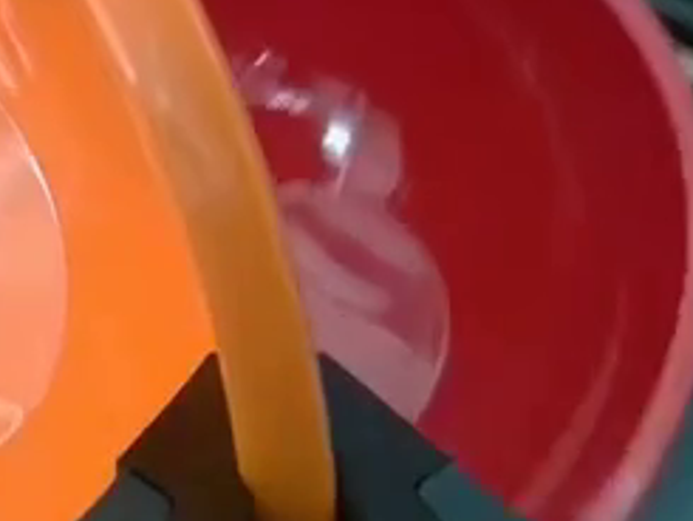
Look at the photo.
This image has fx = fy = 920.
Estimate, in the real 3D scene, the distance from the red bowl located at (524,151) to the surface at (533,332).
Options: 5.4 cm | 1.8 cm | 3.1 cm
5.4 cm

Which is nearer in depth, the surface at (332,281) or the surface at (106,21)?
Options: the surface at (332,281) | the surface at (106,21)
the surface at (106,21)

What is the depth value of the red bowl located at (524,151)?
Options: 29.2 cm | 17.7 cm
29.2 cm

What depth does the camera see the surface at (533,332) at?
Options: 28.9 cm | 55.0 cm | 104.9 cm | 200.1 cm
28.9 cm

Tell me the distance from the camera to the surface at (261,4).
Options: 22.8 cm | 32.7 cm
32.7 cm

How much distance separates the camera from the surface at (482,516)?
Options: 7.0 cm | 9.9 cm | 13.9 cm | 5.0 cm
7.0 cm

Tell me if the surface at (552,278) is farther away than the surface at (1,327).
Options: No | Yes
Yes

